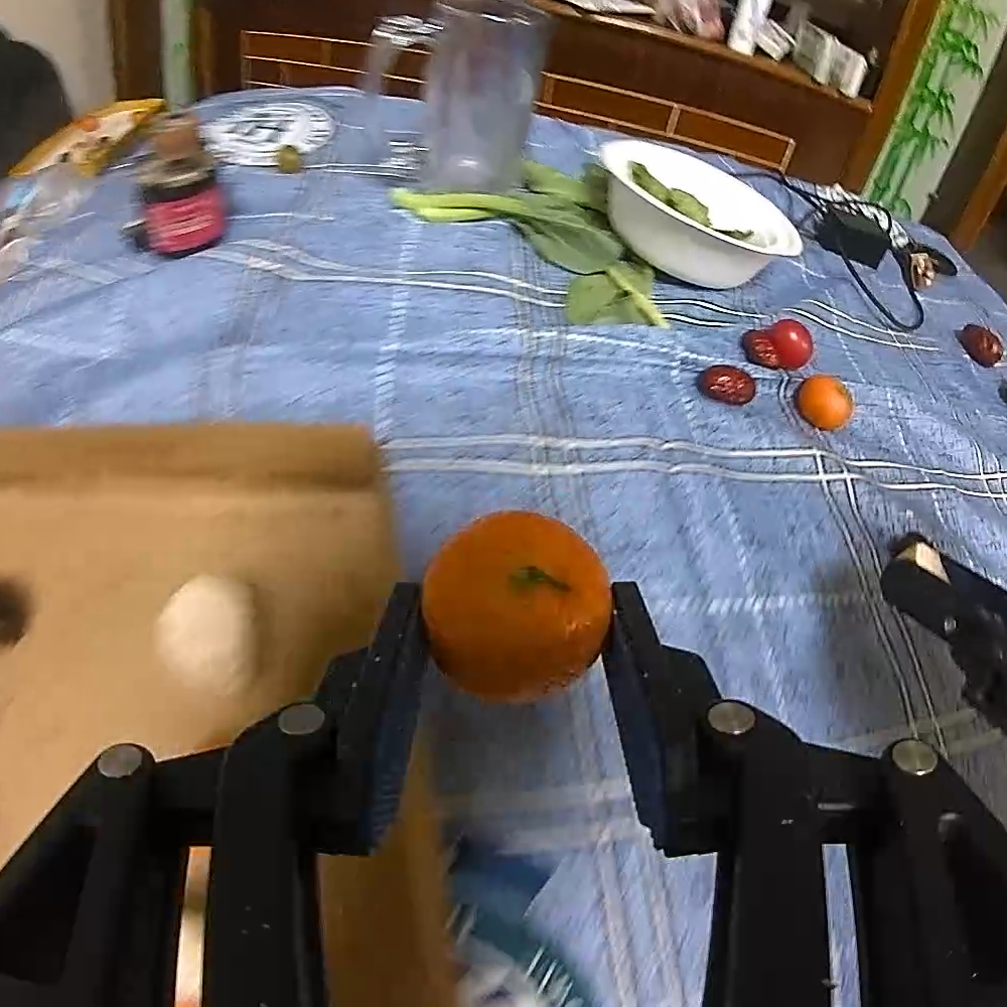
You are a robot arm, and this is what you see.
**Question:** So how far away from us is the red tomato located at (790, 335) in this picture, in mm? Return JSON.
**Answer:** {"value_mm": 349}

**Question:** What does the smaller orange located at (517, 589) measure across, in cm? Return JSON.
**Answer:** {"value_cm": 3.3}

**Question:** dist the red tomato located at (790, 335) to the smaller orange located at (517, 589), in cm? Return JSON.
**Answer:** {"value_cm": 31.1}

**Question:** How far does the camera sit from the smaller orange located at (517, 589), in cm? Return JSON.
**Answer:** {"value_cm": 10.1}

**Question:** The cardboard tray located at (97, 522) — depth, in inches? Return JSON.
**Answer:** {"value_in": 8.3}

